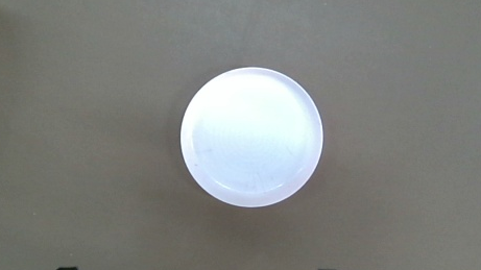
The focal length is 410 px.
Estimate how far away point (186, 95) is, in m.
0.54
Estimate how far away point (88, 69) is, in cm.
53.7
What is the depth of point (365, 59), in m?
0.52
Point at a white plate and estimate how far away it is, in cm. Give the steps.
Pixel: (250, 131)
Edges: (181, 137), (322, 137)
Apparent span = 322 − 181 = 141 px
Physical span ≈ 18.6 cm
Depth = focal length × physical span ÷ apparent span = 410 × 18.6 ÷ 141 = 54.1 cm
